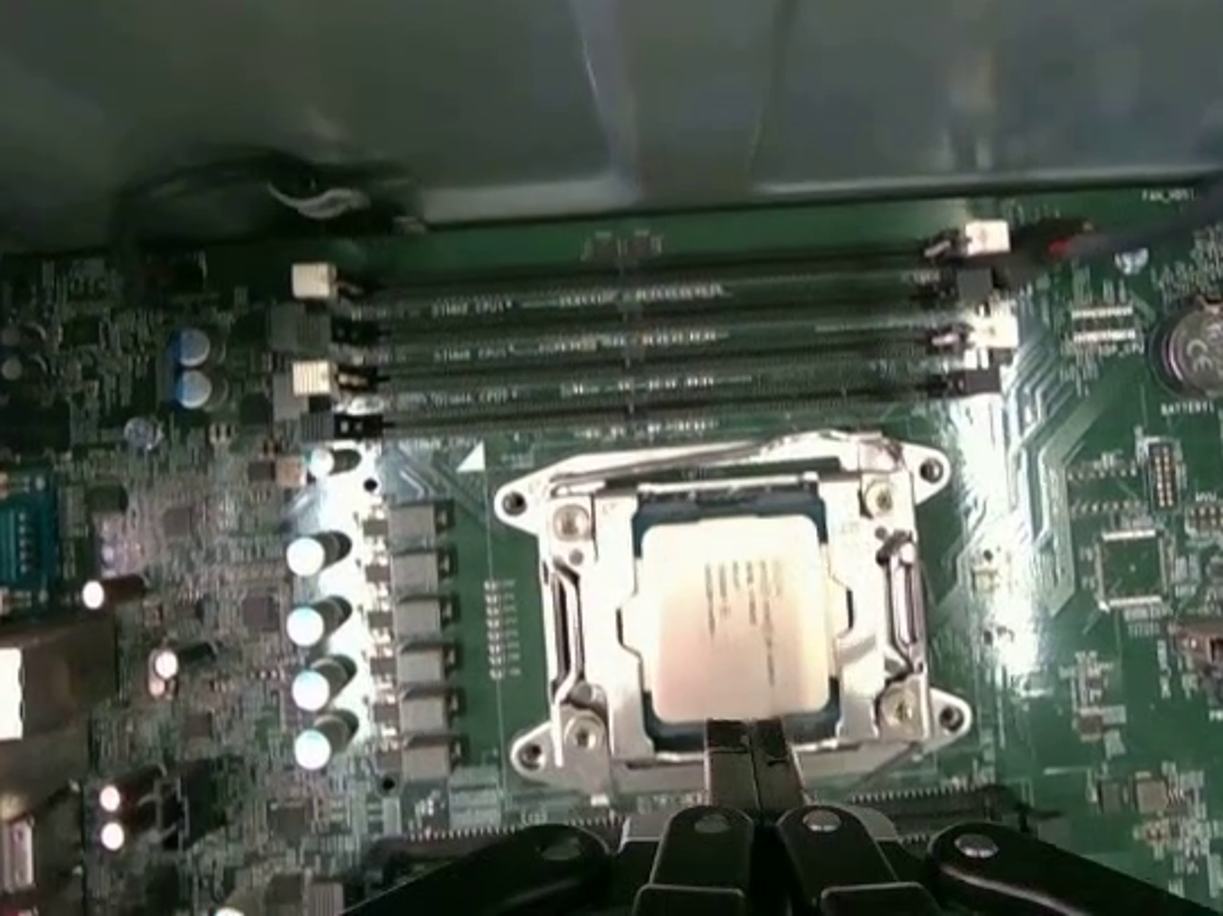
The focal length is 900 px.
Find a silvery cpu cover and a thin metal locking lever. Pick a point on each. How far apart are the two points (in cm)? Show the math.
Silvery cpu cover: pixel (583, 603), depth ≈ 19.3 cm
Thin metal locking lever: pixel (743, 450), depth ≈ 20.0 cm
Difference in the image plane ≈ 4.8 cm
Depth difference = 20.0 - 19.3 = 0.7 cm
Straight-line distance = sqrt(difference in the image plane^2 + depth difference^2) = sqrt(4.8^2 + 0.7^2) = 4.9 cm
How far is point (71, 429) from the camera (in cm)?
19.7
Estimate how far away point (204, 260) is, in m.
0.201
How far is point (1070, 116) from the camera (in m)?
0.164
